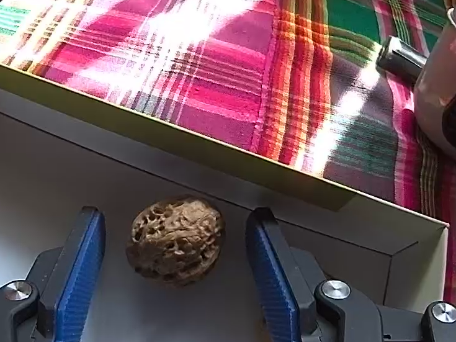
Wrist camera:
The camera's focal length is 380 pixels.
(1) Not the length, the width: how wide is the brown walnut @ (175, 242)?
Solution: 1.1 in
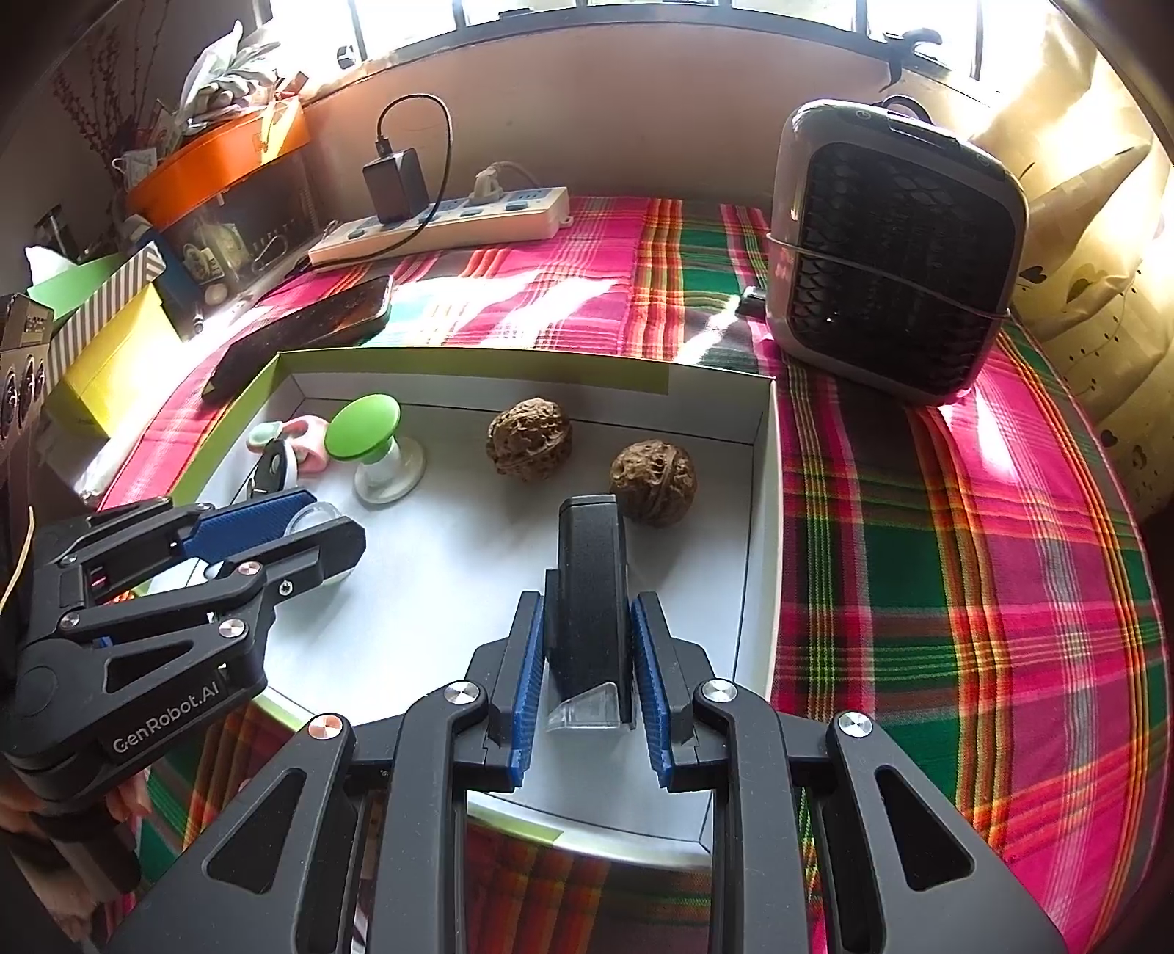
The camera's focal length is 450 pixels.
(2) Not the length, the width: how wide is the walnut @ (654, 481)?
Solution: 1.1 in
